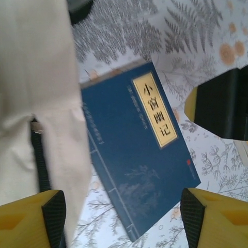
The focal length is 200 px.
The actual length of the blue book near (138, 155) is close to 18.1 centimeters.
